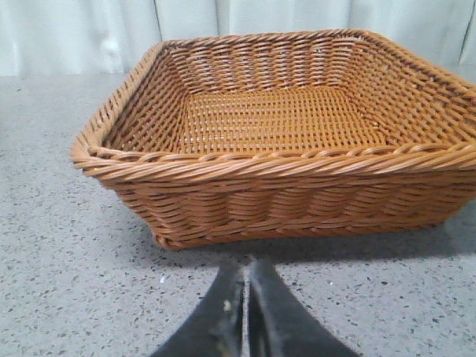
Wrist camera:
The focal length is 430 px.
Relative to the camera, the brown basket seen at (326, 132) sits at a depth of 365 mm.
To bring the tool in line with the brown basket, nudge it right.
